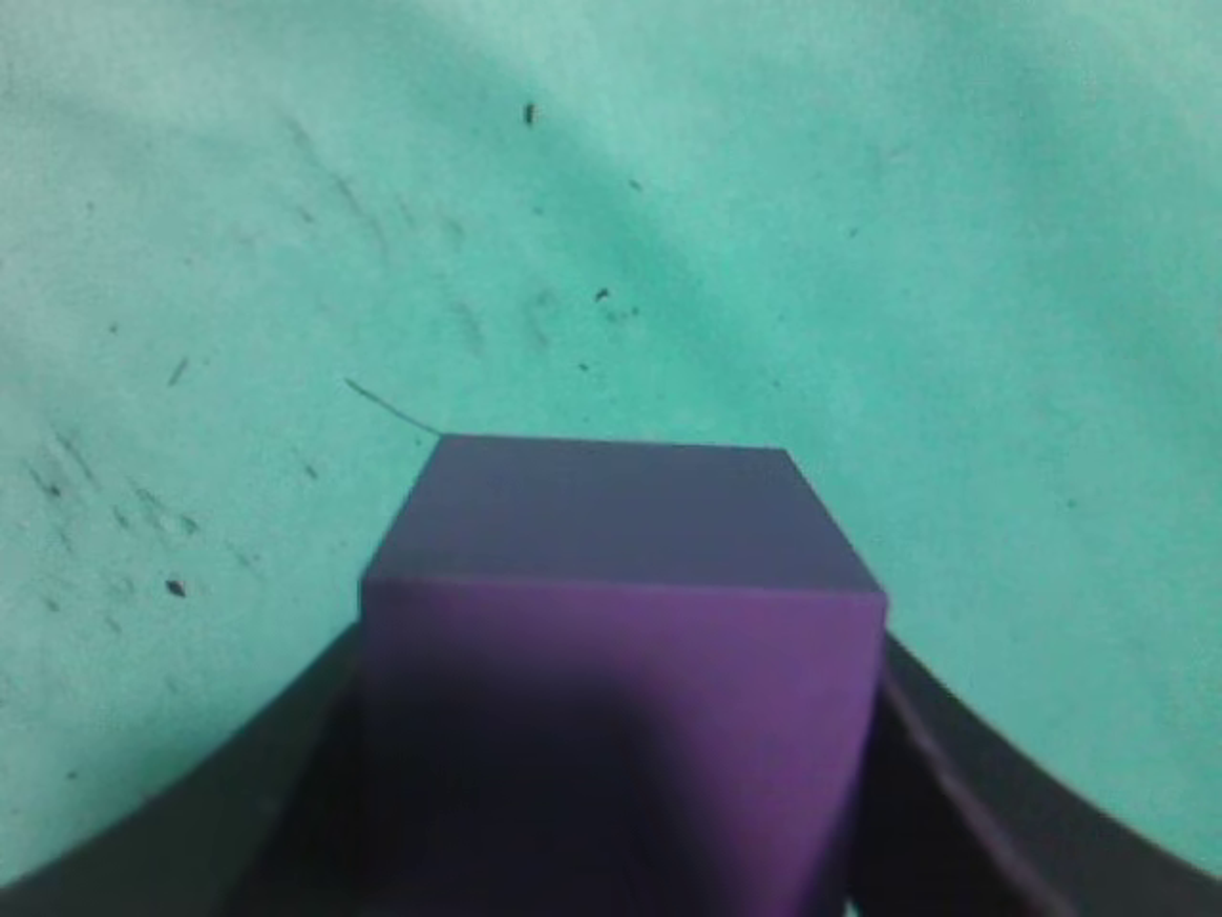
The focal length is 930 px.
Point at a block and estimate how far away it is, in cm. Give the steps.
Location: (621, 639)
Opposite edges: (362, 673), (878, 679)
Span in pixels = √((878 − 362)² + (679 − 673)²) = 516 px
Physical span ≈ 5.3 cm
Distance from the camera = focal length × physical span / span in pixels = 930 × 5.3 / 516 = 9.6 cm
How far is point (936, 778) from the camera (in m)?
0.08
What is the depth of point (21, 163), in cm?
14.7
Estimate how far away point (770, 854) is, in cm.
9.7
